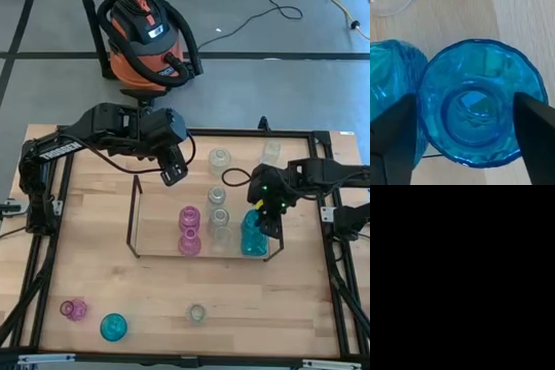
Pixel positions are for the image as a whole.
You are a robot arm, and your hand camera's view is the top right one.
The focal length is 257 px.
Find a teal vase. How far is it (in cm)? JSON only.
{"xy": [478, 102], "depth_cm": 11.0}
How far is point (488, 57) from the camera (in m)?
0.111
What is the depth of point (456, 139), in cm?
11.1
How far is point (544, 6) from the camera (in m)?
0.193
